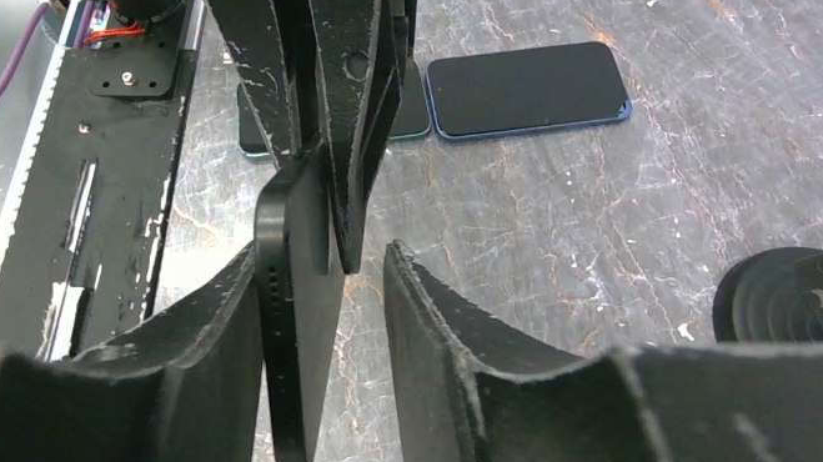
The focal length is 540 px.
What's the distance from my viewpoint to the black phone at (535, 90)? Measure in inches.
16.2 inches.
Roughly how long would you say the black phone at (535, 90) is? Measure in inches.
5.8 inches.
